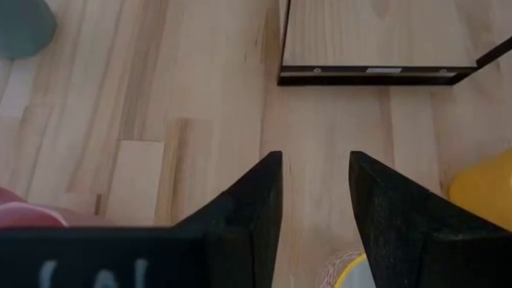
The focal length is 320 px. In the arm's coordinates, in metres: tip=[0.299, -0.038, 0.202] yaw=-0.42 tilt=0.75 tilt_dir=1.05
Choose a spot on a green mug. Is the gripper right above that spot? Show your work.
Green mug: at (14, 25)
Going straight down, the gripper lands at: (283, 218)
Error right in the picture: about -0.248 m
Error up in the picture: about 0.160 m
Picture right, in the arm's axes = (cos(yaw), sin(yaw)) = (cos(-0.42), sin(-0.42)) = (0.913, -0.408)
Picture up, in the arm's axes = (-sin(yaw), cos(yaw)) = (0.408, 0.913)
Move = error right * picture right + error up * picture up = -0.248 * (0.913, -0.408) + 0.160 * (0.408, 0.913) = (-0.161, 0.247) m
Goal = tip + move = (0.299, -0.038) + (-0.161, 0.247) = (0.138, 0.209) m
Distance to move = sqrt((-0.161)^2 + 0.247^2) = 0.295 m
Lined up (within 0.02 m)? 0.295 >= 0.02, so no
